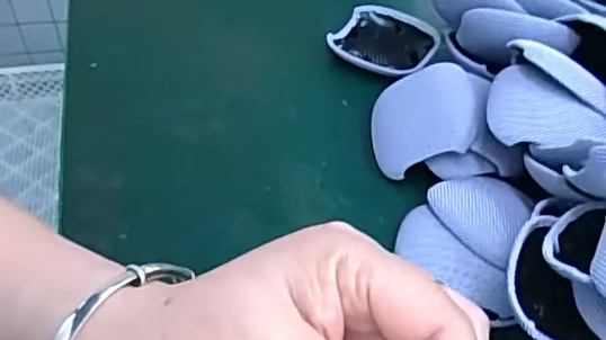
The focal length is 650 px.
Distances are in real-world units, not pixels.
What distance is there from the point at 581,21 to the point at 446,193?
15.6cm

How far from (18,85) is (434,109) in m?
0.726

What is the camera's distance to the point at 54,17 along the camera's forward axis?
108.3cm

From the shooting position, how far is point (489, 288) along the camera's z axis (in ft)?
1.192

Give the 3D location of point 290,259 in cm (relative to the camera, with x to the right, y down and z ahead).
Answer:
(-0.4, 2.9, 20.7)

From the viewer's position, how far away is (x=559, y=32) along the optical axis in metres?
0.450

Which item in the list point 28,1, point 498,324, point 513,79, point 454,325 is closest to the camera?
point 454,325

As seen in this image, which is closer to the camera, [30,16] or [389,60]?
[389,60]

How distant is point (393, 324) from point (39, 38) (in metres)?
1.072

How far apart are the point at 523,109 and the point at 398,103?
3.67 inches

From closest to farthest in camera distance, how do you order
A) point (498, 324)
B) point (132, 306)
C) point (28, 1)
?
point (132, 306) → point (498, 324) → point (28, 1)

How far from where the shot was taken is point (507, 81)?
0.420 m

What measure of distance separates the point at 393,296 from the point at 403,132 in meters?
0.256

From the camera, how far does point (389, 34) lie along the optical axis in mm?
545

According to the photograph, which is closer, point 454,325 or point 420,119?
point 454,325

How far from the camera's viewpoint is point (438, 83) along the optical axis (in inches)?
18.01

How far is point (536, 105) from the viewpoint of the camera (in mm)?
402

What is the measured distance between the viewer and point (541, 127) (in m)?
0.385

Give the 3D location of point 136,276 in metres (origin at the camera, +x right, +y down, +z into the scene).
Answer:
(-0.061, 0.039, 0.238)

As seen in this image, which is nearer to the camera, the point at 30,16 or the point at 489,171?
the point at 489,171

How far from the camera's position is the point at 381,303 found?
0.644 feet

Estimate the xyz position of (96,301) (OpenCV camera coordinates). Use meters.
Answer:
(-0.073, 0.047, 0.230)

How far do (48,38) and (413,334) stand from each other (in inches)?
42.23
